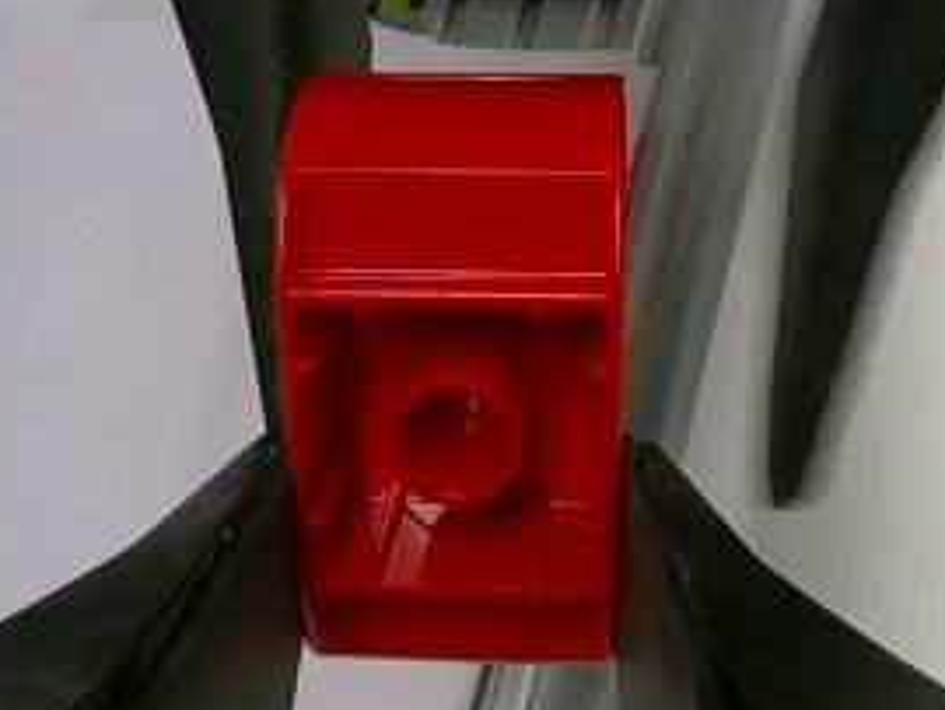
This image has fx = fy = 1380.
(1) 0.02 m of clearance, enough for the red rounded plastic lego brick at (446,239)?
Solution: nope
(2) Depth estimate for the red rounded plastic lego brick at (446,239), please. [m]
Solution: 0.127 m
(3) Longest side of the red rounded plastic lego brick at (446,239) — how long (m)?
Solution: 0.059 m
